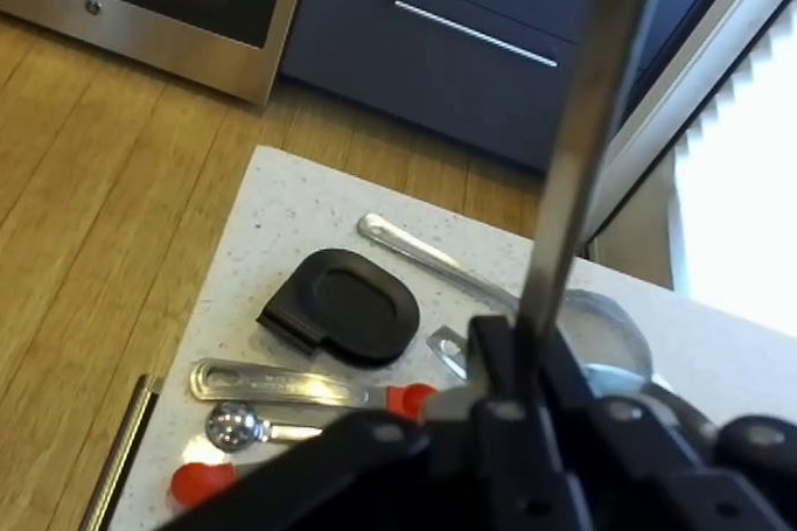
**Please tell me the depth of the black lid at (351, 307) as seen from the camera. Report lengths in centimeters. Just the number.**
39.9

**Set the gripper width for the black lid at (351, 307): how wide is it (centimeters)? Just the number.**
6.3

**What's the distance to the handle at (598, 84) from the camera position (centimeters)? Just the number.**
11.9

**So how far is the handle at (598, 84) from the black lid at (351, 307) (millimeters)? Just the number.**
285

